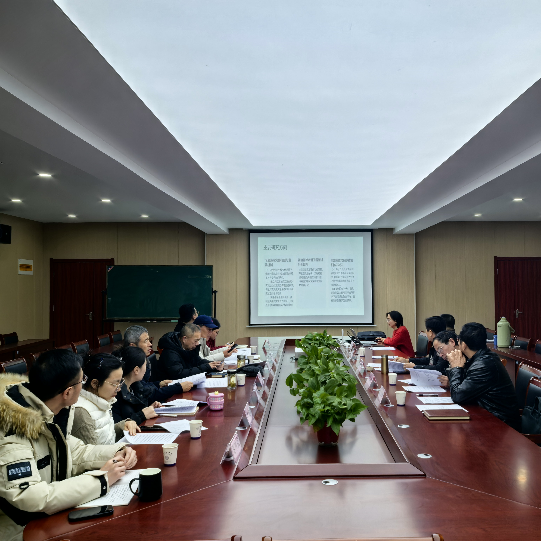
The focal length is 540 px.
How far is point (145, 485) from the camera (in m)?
2.071
